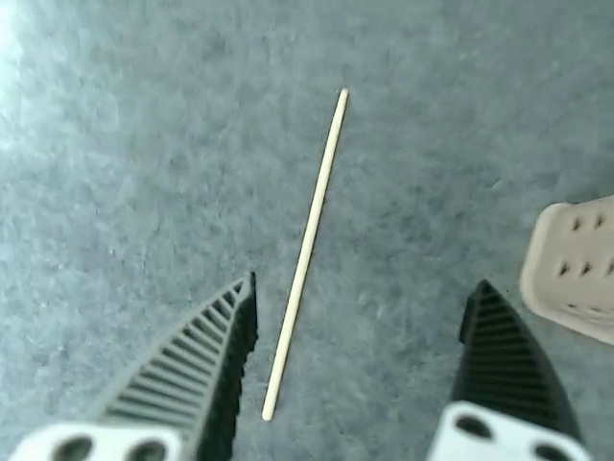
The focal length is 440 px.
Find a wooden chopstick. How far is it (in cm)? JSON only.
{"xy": [304, 254], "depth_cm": 23.7}
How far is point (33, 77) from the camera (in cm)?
22.2
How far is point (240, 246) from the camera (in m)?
0.230
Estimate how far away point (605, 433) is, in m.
0.260
